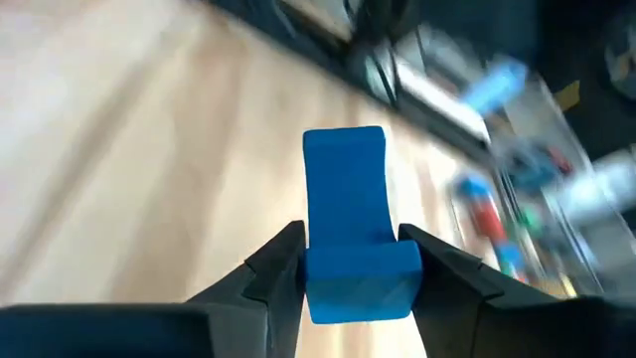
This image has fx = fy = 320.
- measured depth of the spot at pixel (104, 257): 8 in
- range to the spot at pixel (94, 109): 10 in
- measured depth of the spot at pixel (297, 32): 17 in
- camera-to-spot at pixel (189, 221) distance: 10 in
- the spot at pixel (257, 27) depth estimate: 17 in
